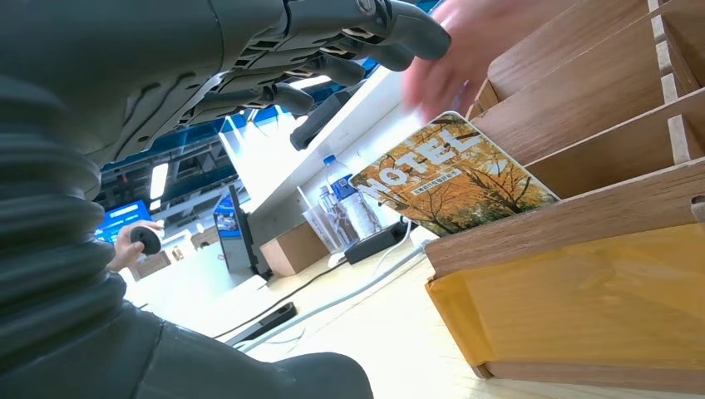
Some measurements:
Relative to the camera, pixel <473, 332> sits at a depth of 15.3cm.
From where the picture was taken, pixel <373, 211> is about 82.9cm away.
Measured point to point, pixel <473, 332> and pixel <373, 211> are 67.7cm apart.
